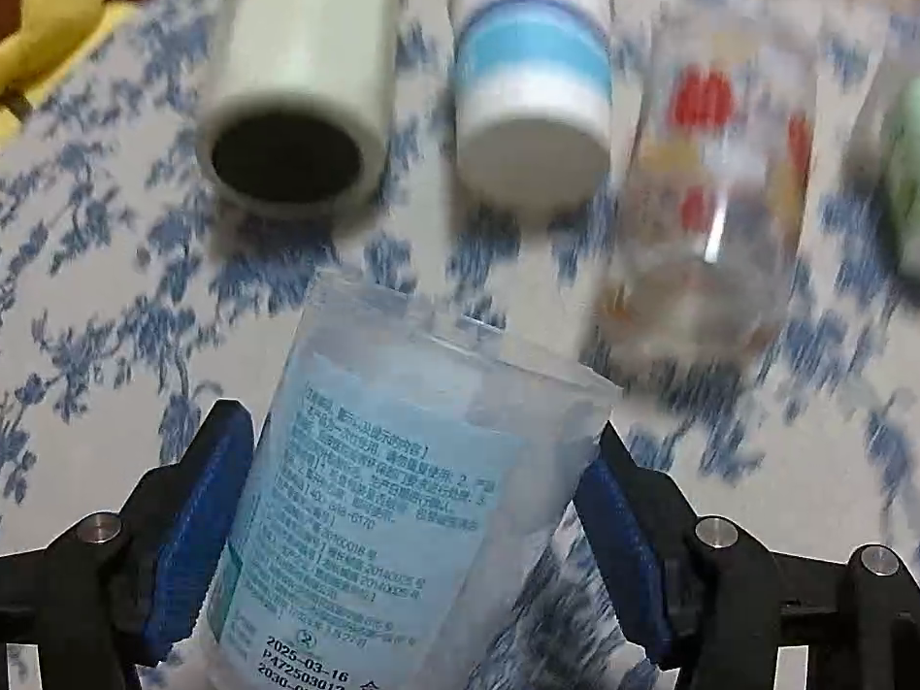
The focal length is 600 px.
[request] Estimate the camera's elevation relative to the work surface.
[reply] Around 0.164 metres.
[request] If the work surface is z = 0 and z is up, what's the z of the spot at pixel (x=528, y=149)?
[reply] Around 0.033 metres.
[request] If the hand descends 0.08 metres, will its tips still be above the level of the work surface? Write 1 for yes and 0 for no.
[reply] 0.
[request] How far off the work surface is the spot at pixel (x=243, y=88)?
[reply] Around 0.066 metres.
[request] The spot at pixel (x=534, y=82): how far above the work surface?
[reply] Around 0.051 metres.
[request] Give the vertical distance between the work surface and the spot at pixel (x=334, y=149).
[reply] Around 0.035 metres.
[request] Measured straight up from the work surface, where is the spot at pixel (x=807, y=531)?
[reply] Around 0.000 metres.
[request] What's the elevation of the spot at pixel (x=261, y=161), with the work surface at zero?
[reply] Around 0.036 metres.
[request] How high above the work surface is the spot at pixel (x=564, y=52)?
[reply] Around 0.053 metres.
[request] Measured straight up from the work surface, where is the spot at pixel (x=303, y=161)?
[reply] Around 0.032 metres.
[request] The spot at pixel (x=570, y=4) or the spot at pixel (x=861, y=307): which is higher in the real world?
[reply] The spot at pixel (x=570, y=4).
